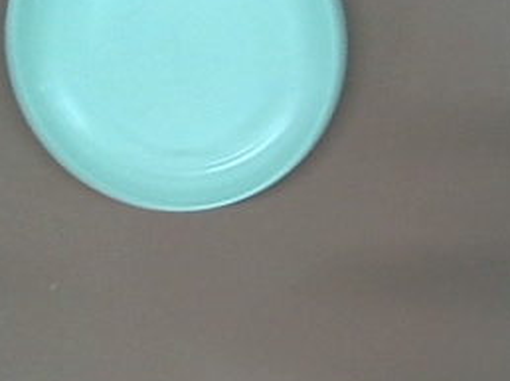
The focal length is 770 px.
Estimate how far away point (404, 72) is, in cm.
48.6
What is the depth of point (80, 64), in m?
0.474
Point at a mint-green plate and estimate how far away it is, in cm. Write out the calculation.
Location: (178, 46)
Opposite edges: (6, 41), (344, 41)
Apparent size = 344 - 6 = 338 px
True size ≈ 20.1 cm
Distance from the camera = focal length · true size / apparent size = 770 · 20.1 / 338 = 45.8 cm
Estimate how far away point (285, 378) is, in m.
0.574
